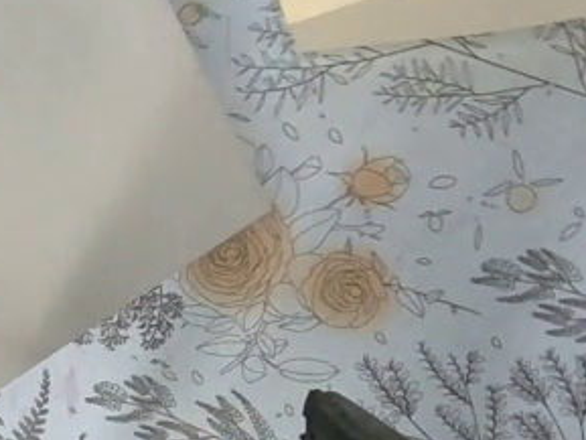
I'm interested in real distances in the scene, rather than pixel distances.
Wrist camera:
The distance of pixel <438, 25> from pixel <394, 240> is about 7.4 cm.
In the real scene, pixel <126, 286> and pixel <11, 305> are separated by 3.2 cm, point to point.
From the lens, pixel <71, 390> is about 31.7 cm away.
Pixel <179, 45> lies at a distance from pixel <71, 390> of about 15.0 cm.
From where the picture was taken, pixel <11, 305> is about 19.7 cm away.
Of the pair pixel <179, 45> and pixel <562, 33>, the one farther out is pixel <562, 33>.
